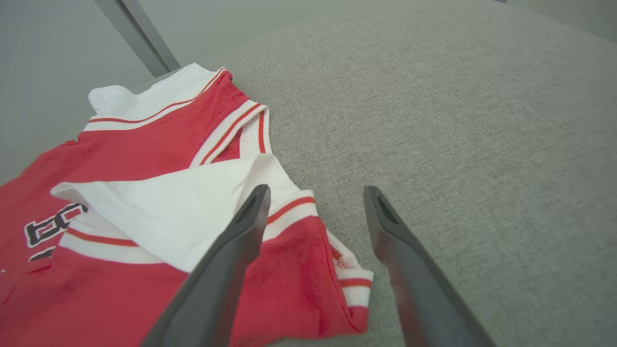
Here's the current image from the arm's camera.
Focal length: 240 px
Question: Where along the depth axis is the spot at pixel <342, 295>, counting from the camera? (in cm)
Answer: 9.5 cm.

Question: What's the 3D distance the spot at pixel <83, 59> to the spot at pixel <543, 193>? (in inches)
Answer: 32.6 in.

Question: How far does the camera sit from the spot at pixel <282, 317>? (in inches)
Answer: 3.8 in.

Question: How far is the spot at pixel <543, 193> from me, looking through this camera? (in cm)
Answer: 10.4 cm.

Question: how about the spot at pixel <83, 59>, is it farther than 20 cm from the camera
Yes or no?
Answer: Yes.

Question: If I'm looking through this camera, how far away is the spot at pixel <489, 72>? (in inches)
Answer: 6.6 in.

